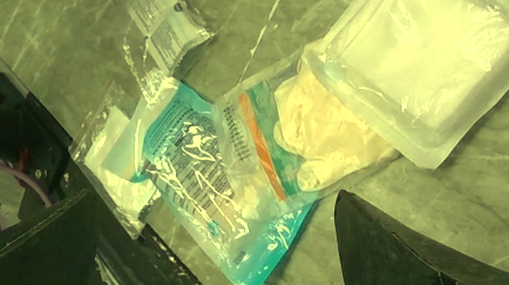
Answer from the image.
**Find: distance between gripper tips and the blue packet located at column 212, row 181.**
172 millimetres.

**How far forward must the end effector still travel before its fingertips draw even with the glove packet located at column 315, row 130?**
104 millimetres.

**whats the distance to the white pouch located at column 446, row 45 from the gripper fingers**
147 millimetres.

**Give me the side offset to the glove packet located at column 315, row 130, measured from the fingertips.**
56 millimetres to the right.

